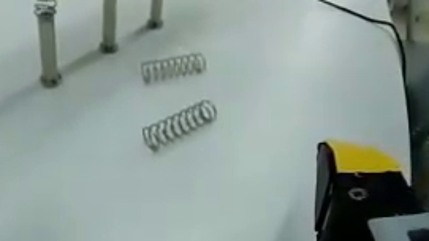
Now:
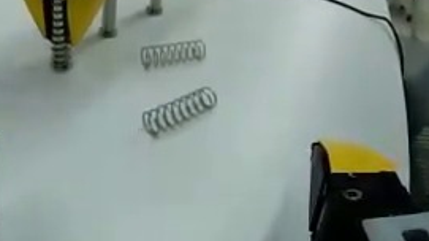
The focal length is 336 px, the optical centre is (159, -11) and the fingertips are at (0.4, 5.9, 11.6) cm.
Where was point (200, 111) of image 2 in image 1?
[200, 124]
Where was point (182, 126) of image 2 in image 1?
[183, 139]
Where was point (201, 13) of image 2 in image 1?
[201, 25]
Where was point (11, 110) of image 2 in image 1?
[11, 123]
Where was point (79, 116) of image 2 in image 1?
[78, 129]
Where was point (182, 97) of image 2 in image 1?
[182, 111]
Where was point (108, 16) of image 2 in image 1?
[108, 29]
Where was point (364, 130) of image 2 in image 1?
[367, 134]
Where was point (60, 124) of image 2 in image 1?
[59, 136]
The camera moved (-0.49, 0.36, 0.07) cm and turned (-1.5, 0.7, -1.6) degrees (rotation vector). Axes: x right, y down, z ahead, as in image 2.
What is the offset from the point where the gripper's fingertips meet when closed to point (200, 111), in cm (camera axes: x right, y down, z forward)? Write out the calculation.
Same point in image 1: (200, 124)
Lens distortion: too large to triangulate
Estimated depth ≈ 21.3 cm
Right of the camera ≈ 2.7 cm
Down from the camera ≈ 8.2 cm
From the fingertips = (right, down, depth) - fingertips = (2.7, 8.2, 21.3) - (0.4, 5.9, 11.6) = (2.3, 2.3, 9.7) cm
Would closing now pinch that exact spot? no
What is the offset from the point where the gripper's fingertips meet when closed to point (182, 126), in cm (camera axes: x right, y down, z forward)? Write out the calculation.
Same point in image 1: (183, 139)
Lens distortion: too large to triangulate
Estimated depth ≈ 20.1 cm
Right of the camera ≈ 1.5 cm
Down from the camera ≈ 8.7 cm
From the fingertips = (right, down, depth) - fingertips = (1.5, 8.7, 20.1) - (0.4, 5.9, 11.6) = (1.1, 2.8, 8.5) cm
Would closing now pinch that exact spot? no
